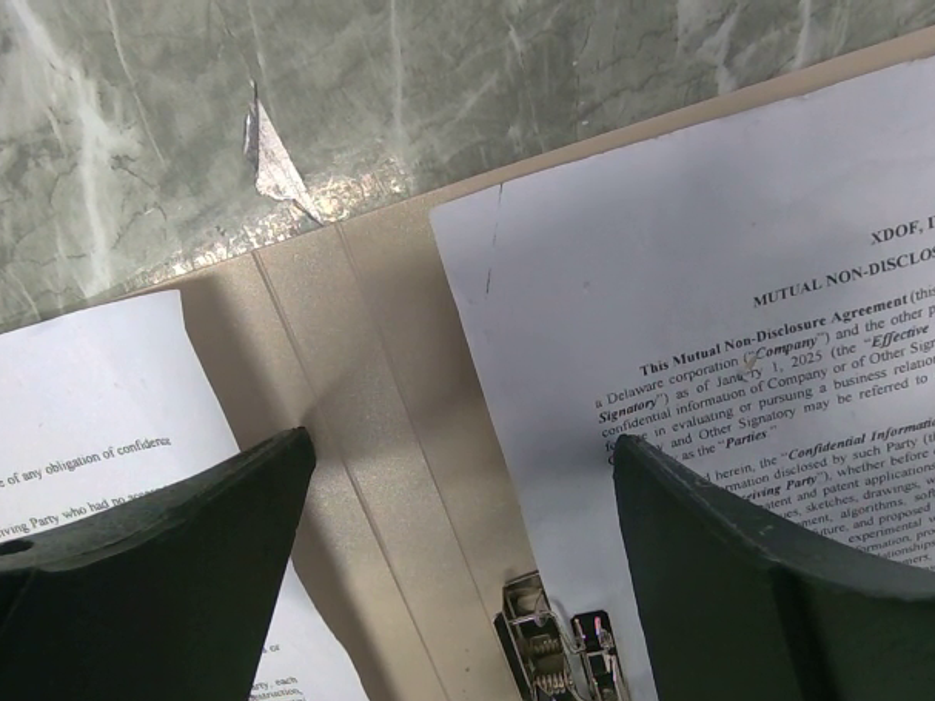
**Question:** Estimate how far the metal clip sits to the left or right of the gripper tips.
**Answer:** right by 31 mm

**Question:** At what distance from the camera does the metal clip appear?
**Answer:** 174 mm

